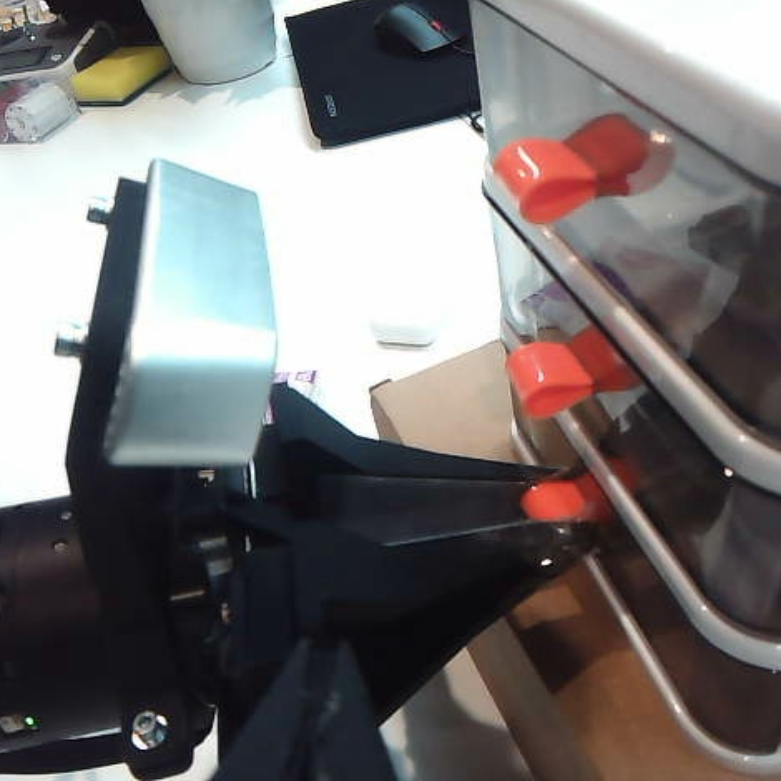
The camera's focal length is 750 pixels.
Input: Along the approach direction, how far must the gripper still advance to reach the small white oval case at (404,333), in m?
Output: About 0.34 meters, forward only.
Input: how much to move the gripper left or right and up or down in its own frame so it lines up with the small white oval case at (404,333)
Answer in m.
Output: It's 0.01 meters right and 0.13 meters down in the gripper's frame.
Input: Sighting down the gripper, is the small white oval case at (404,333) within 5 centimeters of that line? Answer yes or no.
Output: no
